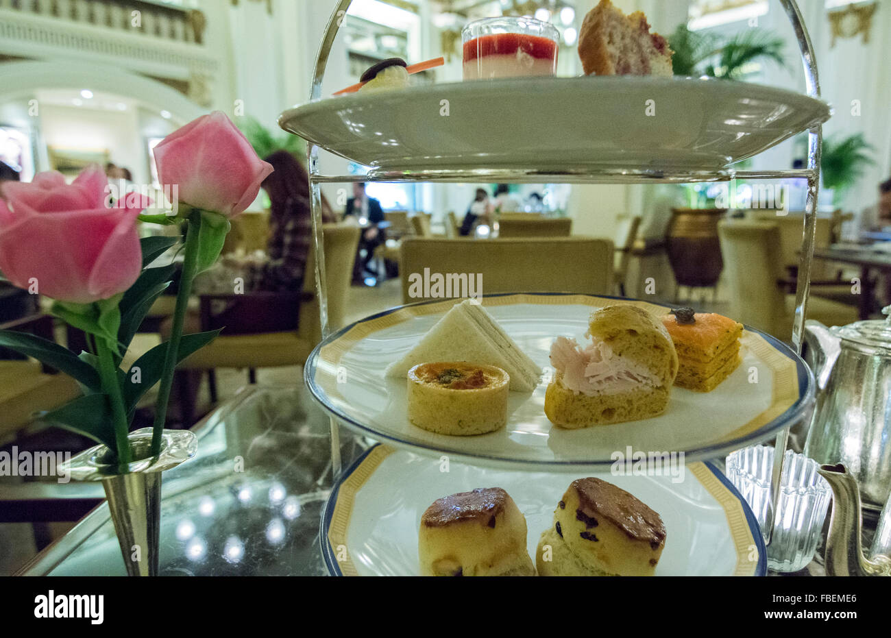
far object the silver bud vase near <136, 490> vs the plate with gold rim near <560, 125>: the silver bud vase
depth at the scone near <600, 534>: 11.7in
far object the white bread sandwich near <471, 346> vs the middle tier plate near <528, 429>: the white bread sandwich
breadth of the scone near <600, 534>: 2.3in
